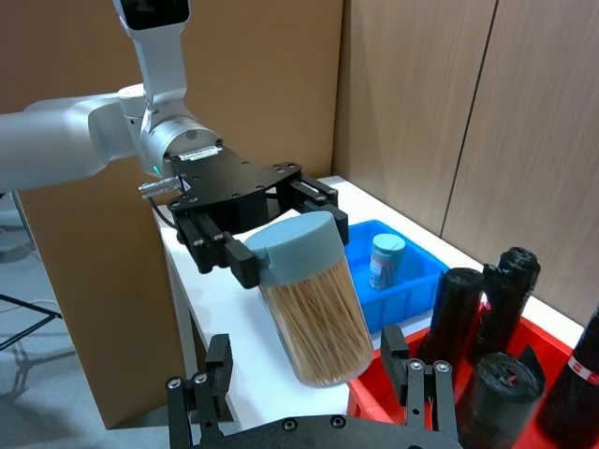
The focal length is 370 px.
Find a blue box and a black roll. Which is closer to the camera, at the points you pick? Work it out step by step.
Blue box: pixel (406, 299), depth ≈ 50.4 cm
Black roll: pixel (460, 284), depth ≈ 34.1 cm
Comparison: 34.1 < 50.4
Answer: black roll
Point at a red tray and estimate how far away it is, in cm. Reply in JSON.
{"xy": [372, 401], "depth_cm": 33.3}
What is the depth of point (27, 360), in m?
1.215
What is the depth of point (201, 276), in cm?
60.7
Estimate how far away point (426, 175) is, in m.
0.730
